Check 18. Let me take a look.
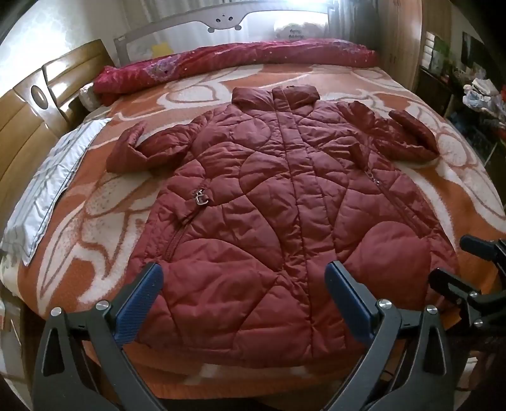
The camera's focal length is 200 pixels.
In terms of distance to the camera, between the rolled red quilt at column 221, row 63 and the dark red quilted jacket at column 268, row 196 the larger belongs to the rolled red quilt.
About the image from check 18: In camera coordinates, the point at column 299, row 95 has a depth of 468 millimetres.
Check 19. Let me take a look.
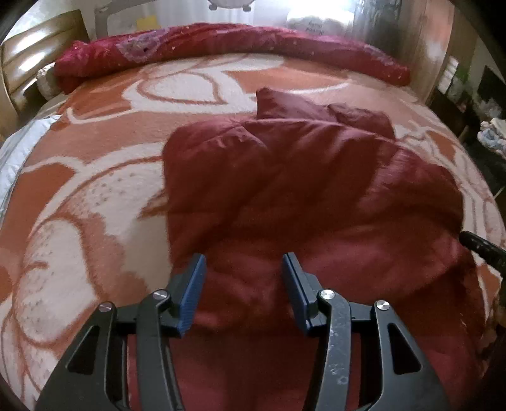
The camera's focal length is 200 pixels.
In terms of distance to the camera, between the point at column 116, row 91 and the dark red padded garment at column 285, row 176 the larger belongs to the point at column 116, row 91.
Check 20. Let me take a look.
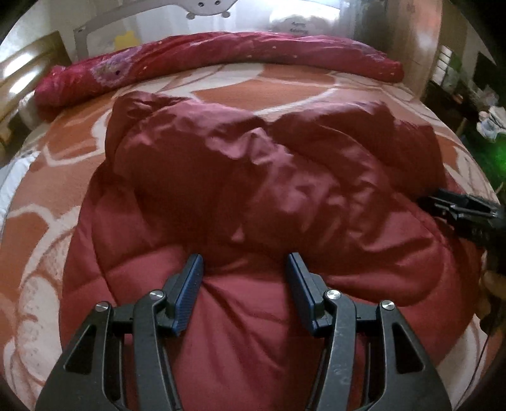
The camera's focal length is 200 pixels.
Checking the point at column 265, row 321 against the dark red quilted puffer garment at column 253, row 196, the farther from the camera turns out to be the dark red quilted puffer garment at column 253, row 196.
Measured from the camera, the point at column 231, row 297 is 101 millimetres away.
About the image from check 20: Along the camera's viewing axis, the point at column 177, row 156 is 120 millimetres out.
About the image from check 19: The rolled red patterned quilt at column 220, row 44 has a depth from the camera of 532 millimetres.
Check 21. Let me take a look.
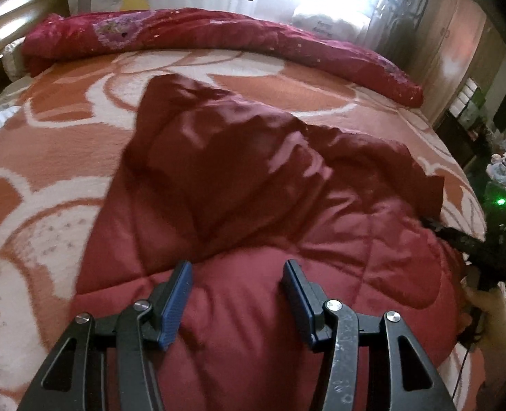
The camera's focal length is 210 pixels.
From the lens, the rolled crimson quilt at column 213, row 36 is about 499 millimetres away.
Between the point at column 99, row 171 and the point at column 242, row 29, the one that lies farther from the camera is the point at column 242, row 29.
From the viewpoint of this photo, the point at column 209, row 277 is 116 millimetres away.
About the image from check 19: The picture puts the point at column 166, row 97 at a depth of 355 millimetres.
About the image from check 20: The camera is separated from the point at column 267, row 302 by 98 millimetres.
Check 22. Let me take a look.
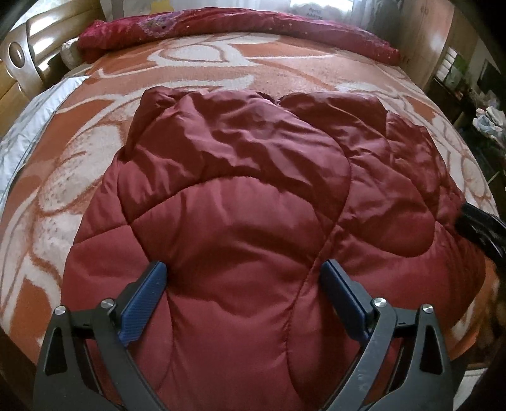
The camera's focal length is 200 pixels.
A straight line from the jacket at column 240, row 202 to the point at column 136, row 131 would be 130 millimetres long.
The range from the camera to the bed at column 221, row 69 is 384 millimetres.
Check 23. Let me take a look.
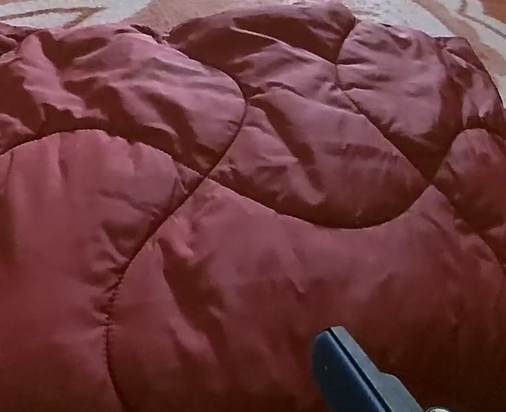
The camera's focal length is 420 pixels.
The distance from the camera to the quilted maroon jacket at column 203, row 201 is 189 millimetres.
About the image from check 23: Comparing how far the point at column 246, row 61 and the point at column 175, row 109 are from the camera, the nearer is the point at column 175, row 109.
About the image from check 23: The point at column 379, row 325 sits 162 millimetres from the camera.
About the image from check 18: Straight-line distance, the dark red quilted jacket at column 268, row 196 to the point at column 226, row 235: 86 millimetres.
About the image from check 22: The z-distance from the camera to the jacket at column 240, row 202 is 113 millimetres.
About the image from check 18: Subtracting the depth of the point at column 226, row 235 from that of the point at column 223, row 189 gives 45 millimetres.
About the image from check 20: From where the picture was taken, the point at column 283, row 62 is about 557 millimetres away.
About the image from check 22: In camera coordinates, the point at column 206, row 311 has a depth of 96 millimetres.
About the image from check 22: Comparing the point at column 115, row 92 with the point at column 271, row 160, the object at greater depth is the point at column 115, row 92.
